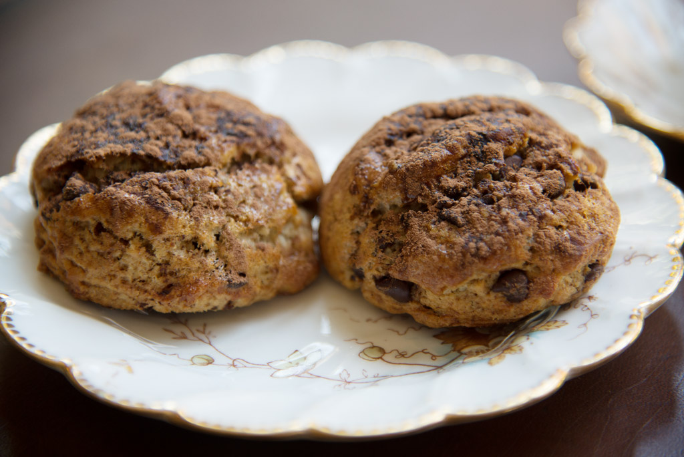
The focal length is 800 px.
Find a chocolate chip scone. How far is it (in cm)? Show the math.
Location: (467, 213)
Opposite edges: (321, 218), (617, 209)
Size in the image = sqrt((617 - 321)^2 + (218 - 209)^2) = 296 px
True size ≈ 7.5 cm
Depth = focal length * true size / size in the image = 800 * 7.5 / 296 = 20.3 cm
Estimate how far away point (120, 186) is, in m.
0.201
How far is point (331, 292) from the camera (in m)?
0.224
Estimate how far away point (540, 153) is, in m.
0.207
